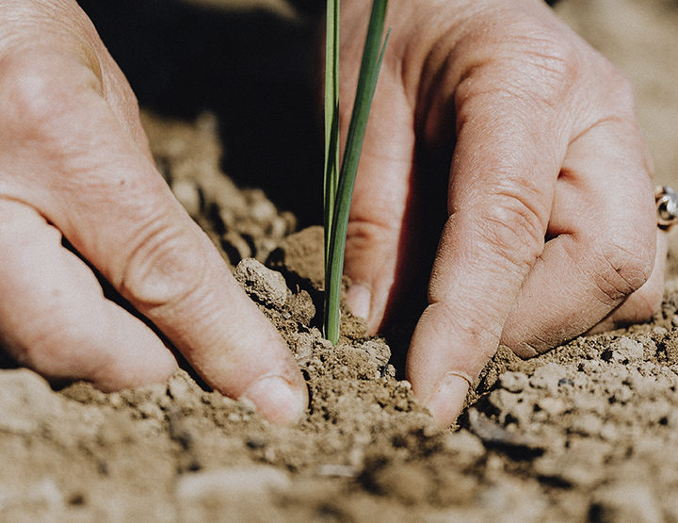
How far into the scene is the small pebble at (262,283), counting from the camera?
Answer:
Looks like 18.5 cm.
